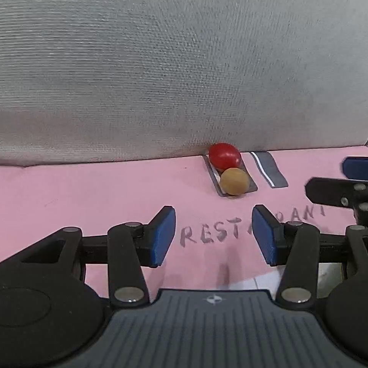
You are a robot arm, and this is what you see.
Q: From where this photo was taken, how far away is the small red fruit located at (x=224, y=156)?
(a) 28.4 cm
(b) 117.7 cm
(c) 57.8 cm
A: a
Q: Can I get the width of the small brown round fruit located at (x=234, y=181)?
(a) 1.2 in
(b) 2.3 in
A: a
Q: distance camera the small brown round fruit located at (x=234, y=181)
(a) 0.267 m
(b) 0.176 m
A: a
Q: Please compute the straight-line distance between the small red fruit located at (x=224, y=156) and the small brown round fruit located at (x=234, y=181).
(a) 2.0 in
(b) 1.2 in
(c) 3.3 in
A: b
